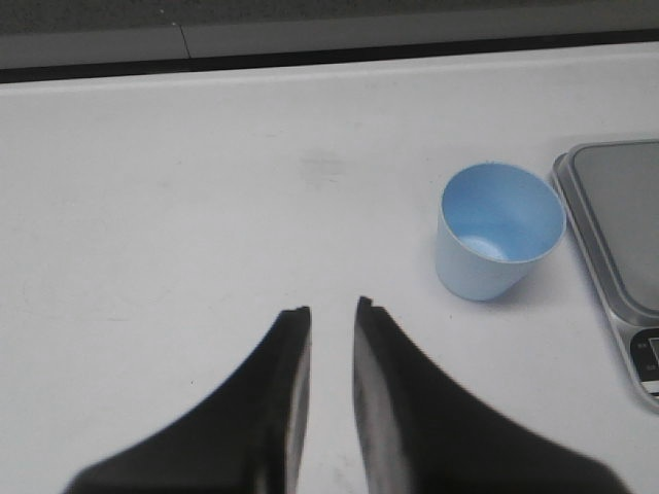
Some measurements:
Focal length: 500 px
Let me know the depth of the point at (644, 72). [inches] 19.2
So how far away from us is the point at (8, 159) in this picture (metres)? 0.444
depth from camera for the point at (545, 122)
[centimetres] 45.7
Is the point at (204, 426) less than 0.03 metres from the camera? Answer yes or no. No.
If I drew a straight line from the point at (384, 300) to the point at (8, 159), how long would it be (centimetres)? 34.7
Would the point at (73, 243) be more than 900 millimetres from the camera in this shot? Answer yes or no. No.
